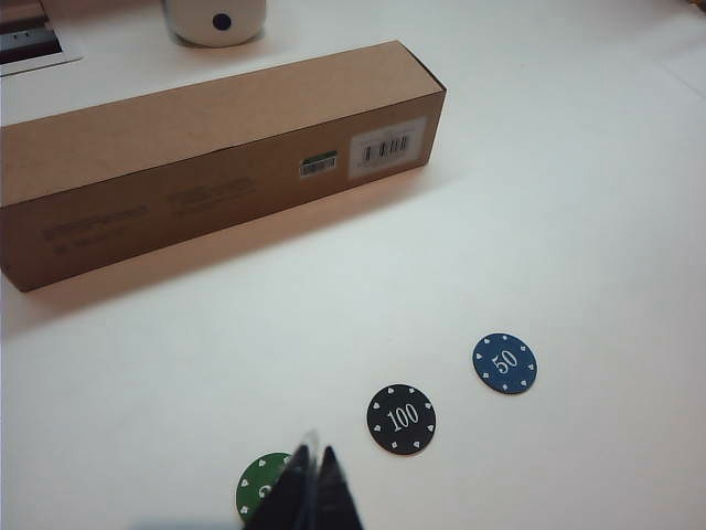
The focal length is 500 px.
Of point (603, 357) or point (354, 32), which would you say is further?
point (354, 32)

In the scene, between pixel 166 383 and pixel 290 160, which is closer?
pixel 166 383

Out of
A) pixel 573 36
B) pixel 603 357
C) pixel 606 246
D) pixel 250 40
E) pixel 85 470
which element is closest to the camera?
pixel 85 470

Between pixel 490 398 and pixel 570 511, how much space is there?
6.8cm

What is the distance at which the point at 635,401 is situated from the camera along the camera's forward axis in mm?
299

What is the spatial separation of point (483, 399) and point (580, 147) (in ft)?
0.82

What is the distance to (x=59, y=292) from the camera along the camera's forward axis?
11.97 inches

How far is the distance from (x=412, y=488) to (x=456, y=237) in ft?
0.56

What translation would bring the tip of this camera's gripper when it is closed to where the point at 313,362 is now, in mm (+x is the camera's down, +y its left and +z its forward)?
(19, 19, 199)

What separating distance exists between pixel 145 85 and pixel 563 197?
0.35 m

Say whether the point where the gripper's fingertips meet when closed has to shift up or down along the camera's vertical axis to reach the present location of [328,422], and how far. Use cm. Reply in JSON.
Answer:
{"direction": "down", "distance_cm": 4.8}

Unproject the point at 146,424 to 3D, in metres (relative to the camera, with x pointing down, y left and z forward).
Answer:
(0.083, 0.114, 0.265)

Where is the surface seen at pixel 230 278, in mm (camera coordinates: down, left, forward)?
(8, 85, 320)

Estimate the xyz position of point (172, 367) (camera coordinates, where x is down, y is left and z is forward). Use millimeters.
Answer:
(57, 107, 284)

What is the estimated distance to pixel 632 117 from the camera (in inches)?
17.94

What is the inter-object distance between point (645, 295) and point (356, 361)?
0.21 meters

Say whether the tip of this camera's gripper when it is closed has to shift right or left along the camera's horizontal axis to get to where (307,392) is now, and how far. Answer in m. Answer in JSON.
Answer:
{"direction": "left", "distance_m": 0.022}

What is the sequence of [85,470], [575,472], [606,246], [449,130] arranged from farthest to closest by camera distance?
[449,130] → [606,246] → [575,472] → [85,470]

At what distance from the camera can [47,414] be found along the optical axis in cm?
26.3

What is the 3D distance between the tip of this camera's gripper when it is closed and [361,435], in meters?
0.18

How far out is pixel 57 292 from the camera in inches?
11.97

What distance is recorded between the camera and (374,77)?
13.56 inches

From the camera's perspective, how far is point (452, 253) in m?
0.35

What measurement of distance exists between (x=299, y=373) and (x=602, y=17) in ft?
1.71

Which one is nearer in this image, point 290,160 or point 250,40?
point 290,160

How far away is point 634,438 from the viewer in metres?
0.29

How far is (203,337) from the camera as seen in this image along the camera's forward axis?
0.30m
